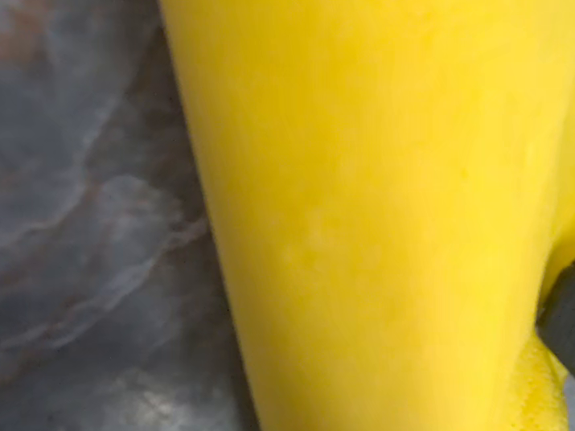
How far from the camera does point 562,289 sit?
10.1 centimetres

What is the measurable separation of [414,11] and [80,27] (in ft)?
0.11

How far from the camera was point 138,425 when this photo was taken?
74 millimetres

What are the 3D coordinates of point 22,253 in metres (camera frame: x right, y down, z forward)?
(-0.028, 0.004, 0.064)

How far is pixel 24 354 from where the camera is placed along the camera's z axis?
6.5cm

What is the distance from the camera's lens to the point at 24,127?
62 mm

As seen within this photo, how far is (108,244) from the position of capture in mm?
68

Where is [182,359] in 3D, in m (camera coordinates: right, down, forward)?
(-0.014, 0.019, 0.076)

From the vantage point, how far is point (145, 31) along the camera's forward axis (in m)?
0.07

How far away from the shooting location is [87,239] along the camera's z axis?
6.7cm

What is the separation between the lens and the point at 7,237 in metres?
0.06

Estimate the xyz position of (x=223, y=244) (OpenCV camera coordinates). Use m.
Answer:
(-0.007, 0.004, 0.070)

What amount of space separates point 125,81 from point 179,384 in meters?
0.04

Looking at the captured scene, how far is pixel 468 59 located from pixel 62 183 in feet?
0.15

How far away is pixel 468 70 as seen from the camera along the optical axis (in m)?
0.06
